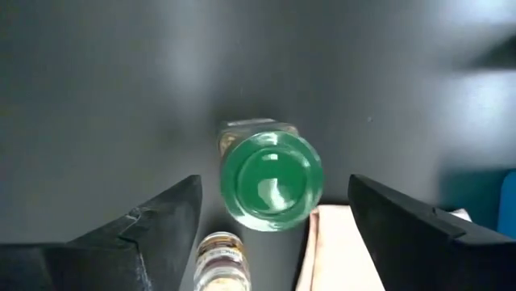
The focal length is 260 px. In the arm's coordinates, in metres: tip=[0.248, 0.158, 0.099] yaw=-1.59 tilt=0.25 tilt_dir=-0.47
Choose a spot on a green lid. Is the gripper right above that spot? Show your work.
Green lid: pixel (270, 179)
Going straight down, the gripper lands at: (279, 186)
Gap right in the picture ≈ -0.004 m
Gap up in the picture ≈ 0.004 m
Picture right, in the arm's axes = (cos(yaw), sin(yaw)) = (cos(-1.59), sin(-1.59)) = (-0.019, -1.000)
Picture up, in the arm's axes = (-sin(yaw), cos(yaw)) = (1.000, -0.019)
Move = gap right × picture right + gap up × picture up = -0.004 × (-0.019, -1.000) + 0.004 × (1.000, -0.019) = (0.004, 0.004) m
Target = tip + move = (0.248, 0.158) + (0.004, 0.004) = (0.252, 0.162) m
Length of the move = √(0.004² + 0.004²) = 0.006 m
Lined up (within 0.02 m)? 0.006 < 0.02, so yes
